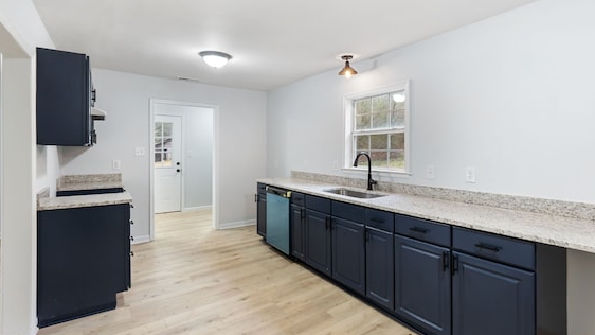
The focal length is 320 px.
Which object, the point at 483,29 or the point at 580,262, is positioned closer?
the point at 580,262

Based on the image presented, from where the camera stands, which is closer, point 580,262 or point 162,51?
point 580,262

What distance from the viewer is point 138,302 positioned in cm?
278

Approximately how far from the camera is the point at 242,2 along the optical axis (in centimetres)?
223

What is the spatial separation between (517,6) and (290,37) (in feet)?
5.80

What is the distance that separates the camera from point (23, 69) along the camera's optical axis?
224 centimetres

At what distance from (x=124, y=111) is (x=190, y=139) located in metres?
2.52

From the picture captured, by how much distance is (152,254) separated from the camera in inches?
157

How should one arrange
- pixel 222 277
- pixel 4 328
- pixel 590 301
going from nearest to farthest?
1. pixel 590 301
2. pixel 4 328
3. pixel 222 277

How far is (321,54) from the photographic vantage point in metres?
3.37

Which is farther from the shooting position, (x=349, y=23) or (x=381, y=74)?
(x=381, y=74)

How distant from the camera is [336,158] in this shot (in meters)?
3.96

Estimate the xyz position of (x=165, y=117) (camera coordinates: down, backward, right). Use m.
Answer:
(-1.03, -6.60, -2.68)

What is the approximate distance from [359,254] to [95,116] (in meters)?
3.23

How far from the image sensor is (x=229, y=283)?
313 cm

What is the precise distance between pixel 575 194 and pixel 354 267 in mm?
1660

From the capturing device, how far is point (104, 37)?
2.99 metres

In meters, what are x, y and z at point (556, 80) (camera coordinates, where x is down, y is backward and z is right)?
(-0.57, -2.00, 1.69)

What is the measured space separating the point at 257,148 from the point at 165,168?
2400 millimetres

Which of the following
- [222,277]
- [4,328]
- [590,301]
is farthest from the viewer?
[222,277]

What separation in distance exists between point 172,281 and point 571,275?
3.24 metres

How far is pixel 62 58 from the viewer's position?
8.20 ft

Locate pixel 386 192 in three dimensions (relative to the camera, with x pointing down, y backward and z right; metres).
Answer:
(0.25, -3.17, 0.90)
